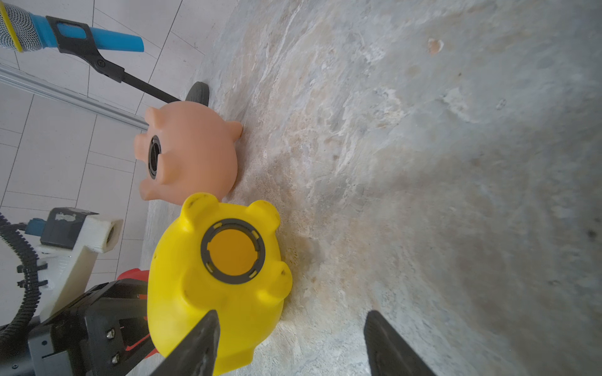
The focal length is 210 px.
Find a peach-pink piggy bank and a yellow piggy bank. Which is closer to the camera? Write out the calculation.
Peach-pink piggy bank: at (185, 148), depth ≈ 21.5 cm
Yellow piggy bank: at (218, 268), depth ≈ 14.7 cm
Depths: 14.7 < 21.5
Closer: yellow piggy bank
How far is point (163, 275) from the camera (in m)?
0.138
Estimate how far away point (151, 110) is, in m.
0.210
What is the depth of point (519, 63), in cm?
10.3
